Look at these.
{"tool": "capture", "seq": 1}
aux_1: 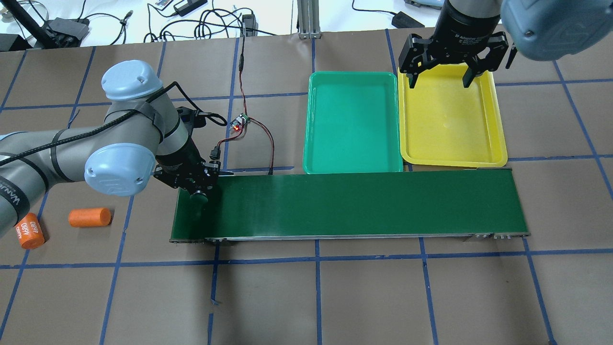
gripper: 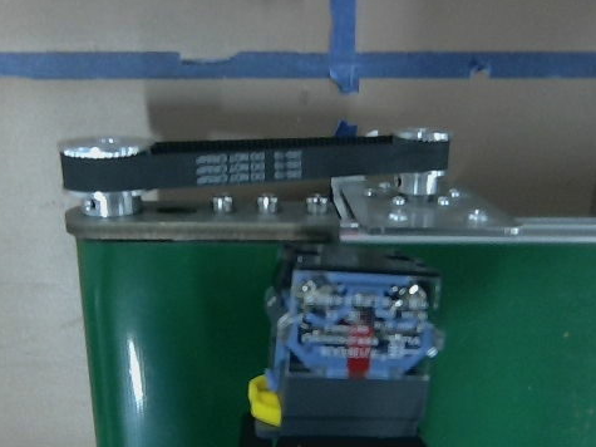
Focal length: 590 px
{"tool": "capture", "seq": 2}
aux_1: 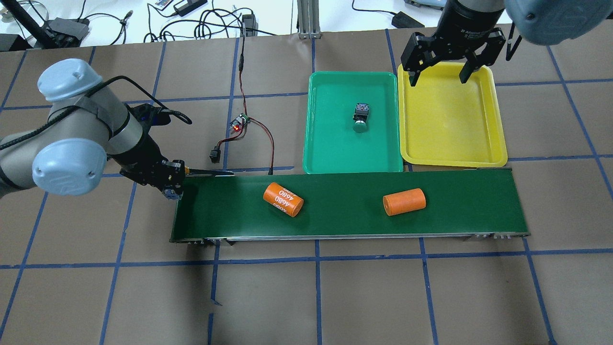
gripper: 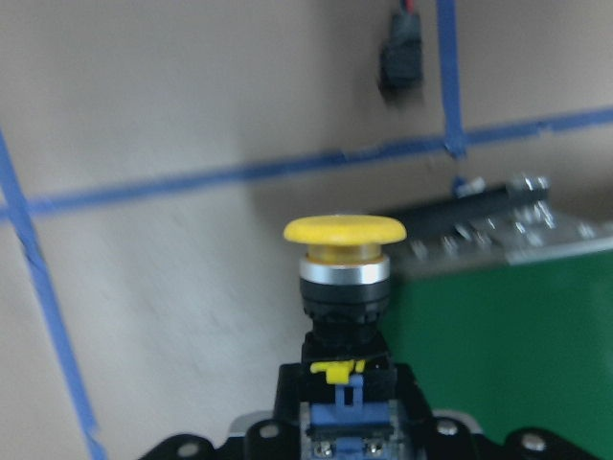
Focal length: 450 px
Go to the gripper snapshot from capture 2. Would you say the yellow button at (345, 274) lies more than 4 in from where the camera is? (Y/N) Y
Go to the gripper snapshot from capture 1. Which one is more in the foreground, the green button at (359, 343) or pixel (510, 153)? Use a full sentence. Between the green button at (359, 343) and pixel (510, 153), the one more in the foreground is the green button at (359, 343).
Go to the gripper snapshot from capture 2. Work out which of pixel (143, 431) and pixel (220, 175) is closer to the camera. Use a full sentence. Pixel (143, 431) and pixel (220, 175) differ in depth, and the closer of them is pixel (220, 175).
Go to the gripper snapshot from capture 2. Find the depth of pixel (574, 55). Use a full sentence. The camera sees pixel (574, 55) at a depth of 9 in.
